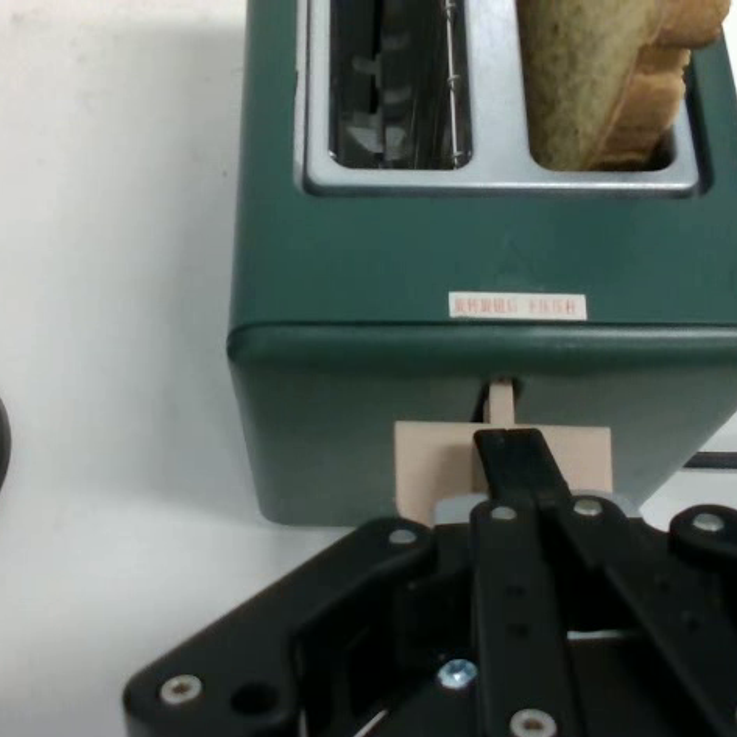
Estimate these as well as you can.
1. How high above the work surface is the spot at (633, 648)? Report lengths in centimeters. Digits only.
21.6
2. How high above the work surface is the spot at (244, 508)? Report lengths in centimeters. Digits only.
0.0
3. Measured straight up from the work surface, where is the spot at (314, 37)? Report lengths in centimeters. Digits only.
15.5
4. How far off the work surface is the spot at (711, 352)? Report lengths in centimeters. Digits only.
15.1
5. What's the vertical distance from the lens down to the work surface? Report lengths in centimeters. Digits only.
33.6
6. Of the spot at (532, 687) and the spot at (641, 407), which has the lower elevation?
spot at (641, 407)
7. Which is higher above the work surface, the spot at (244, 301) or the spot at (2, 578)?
spot at (244, 301)
